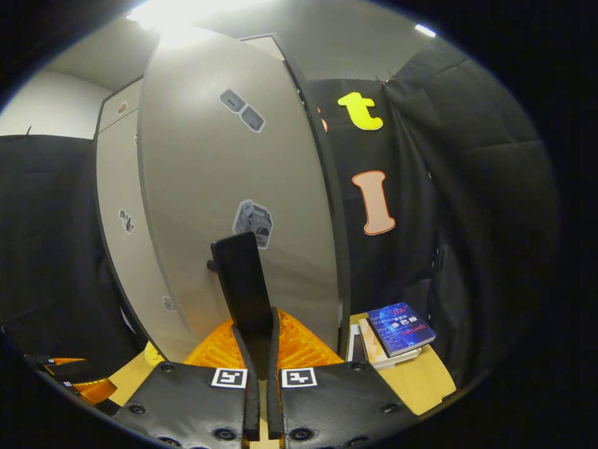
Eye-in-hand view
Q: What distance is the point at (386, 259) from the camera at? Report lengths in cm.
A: About 88.3 centimeters from the camera.
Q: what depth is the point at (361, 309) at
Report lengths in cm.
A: Around 90.1 centimeters.
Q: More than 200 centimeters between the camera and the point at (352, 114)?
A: no
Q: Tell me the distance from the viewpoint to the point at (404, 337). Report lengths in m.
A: Maybe 0.475 meters.
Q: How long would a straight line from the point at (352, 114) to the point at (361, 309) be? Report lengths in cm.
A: ~108.7 centimeters
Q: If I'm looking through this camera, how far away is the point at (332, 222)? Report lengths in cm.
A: The camera is 29.9 centimeters from the point at (332, 222).
